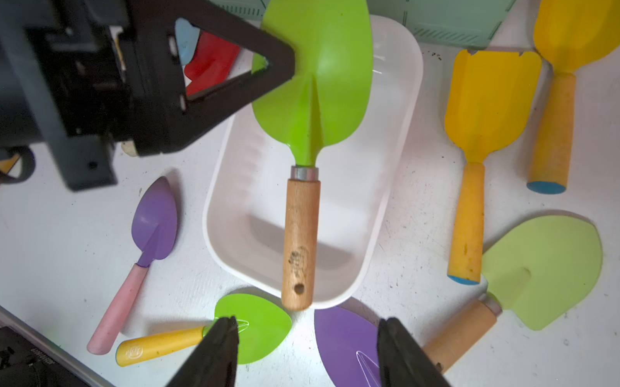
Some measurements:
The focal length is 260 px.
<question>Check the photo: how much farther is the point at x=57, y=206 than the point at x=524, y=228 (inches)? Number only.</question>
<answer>6.1</answer>
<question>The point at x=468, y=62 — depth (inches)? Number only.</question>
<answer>9.8</answer>
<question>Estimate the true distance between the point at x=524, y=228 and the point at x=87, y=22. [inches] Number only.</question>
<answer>12.5</answer>
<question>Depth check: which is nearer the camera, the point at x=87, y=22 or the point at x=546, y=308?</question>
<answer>point at x=87, y=22</answer>
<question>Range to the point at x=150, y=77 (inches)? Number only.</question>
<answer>4.1</answer>
